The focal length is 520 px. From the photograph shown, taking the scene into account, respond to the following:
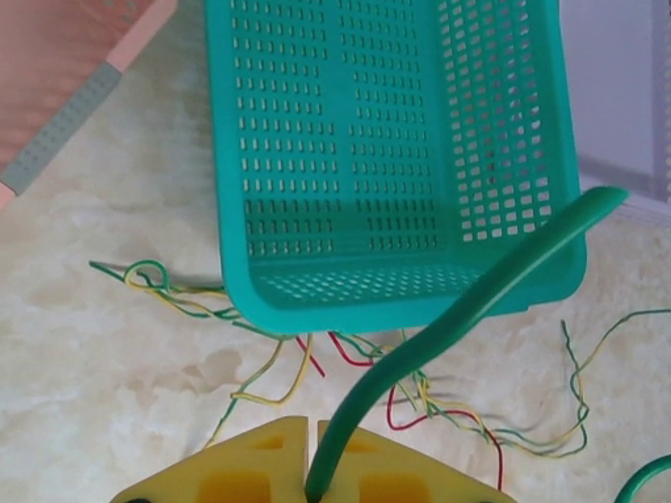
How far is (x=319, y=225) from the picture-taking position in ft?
1.283

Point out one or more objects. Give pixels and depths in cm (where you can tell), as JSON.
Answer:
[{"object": "green cable", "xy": [476, 286]}, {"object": "teal basket", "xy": [292, 319], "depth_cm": 26.3}]

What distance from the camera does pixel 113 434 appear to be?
311 mm

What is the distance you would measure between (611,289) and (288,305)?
0.412 meters

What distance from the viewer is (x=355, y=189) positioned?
40.9 cm

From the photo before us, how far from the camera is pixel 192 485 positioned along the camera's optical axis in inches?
2.62

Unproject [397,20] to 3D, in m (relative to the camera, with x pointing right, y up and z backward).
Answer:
(0.052, 0.198, -0.445)

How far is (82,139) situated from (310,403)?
0.780 ft

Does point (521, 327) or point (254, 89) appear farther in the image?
point (521, 327)

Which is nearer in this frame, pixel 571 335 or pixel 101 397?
pixel 101 397

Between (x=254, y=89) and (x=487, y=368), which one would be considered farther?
(x=487, y=368)

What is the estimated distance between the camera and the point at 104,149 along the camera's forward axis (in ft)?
1.071

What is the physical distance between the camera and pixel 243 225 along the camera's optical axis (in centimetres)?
25.5

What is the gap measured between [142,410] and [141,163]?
160mm

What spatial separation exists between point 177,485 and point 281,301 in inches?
8.31

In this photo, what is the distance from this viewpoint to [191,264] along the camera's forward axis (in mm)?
345

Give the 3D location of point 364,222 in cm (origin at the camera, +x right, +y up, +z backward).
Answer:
(2.2, 2.3, -40.8)

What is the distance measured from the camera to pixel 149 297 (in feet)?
1.082
